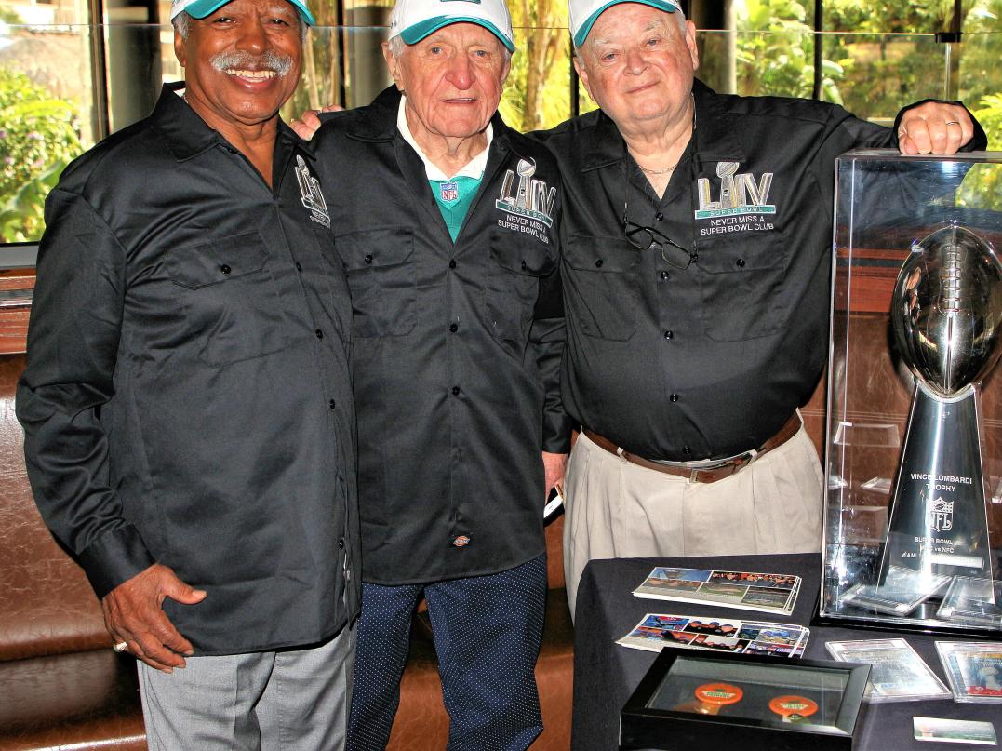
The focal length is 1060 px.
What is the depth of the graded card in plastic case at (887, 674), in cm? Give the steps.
Edges: (826, 642), (951, 696)
Actual size ≈ 17.6 cm
Size in the image = √((951 − 826)² + (696 − 642)²) = 136 px
Depth = focal length × actual size ÷ size in the image = 1060 × 17.6 ÷ 136 = 137.2 cm
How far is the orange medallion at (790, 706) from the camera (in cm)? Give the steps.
Edges: (768, 707), (818, 707)
Actual size ≈ 5.5 cm
Size in the image = 818 − 768 = 50 px
Depth = focal length × actual size ÷ size in the image = 1060 × 5.5 ÷ 50 = 116.6 cm
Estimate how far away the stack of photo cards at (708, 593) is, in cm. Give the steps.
Edges: (645, 578), (797, 597)
Actual size ≈ 23.4 cm
Size in the image = √((797 − 645)² + (597 − 578)²) = 153 px
Depth = focal length × actual size ÷ size in the image = 1060 × 23.4 ÷ 153 = 162.1 cm
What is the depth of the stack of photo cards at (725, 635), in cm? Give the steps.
Edges: (629, 631), (806, 643)
Actual size ≈ 24.4 cm
Size in the image = √((806 − 629)² + (643 − 631)²) = 177 px
Depth = focal length × actual size ÷ size in the image = 1060 × 24.4 ÷ 177 = 146.1 cm
